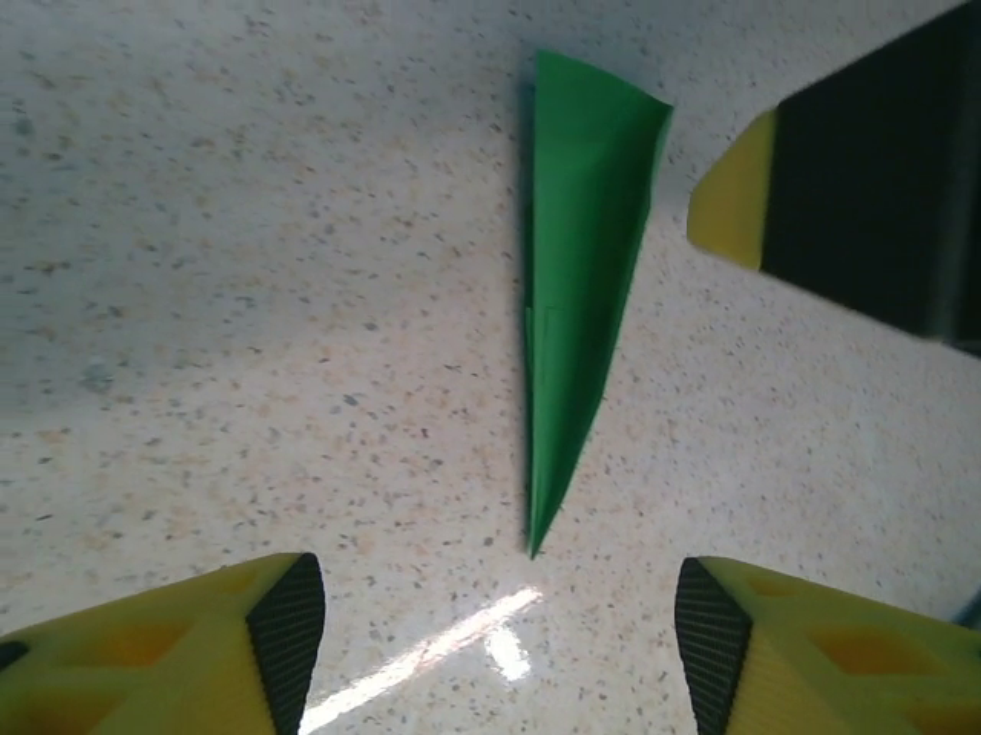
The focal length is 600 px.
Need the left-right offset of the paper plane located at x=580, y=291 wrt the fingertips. 3.3cm right
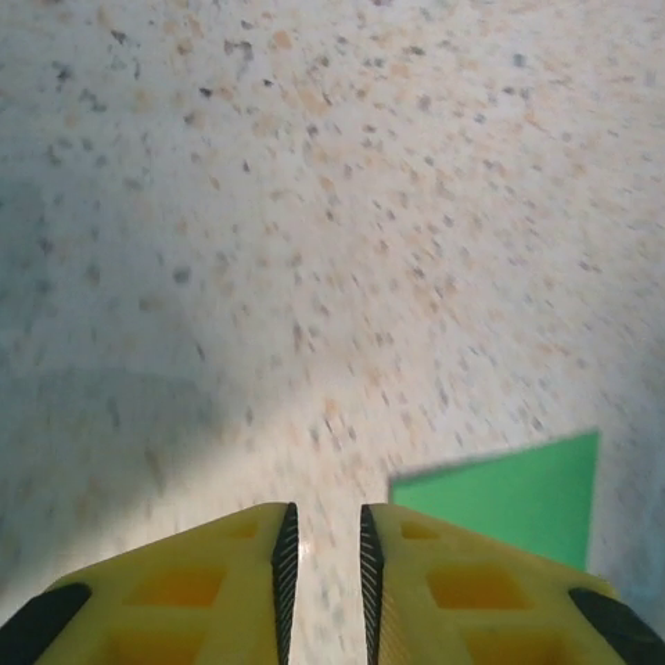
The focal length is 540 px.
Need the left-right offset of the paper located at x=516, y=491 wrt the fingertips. 5.7cm right
